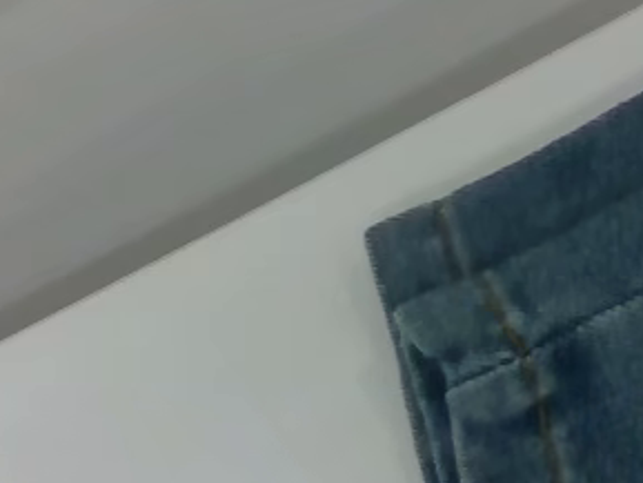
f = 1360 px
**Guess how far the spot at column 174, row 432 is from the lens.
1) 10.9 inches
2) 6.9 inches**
1

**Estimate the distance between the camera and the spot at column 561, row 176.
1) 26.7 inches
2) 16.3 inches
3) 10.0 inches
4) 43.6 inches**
3

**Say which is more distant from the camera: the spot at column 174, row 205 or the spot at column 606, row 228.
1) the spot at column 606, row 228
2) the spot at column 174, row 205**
2

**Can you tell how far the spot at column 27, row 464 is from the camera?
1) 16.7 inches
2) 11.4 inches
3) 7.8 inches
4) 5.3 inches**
2

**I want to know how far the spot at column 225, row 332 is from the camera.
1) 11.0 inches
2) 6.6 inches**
1

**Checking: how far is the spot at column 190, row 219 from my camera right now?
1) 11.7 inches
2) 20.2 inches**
1

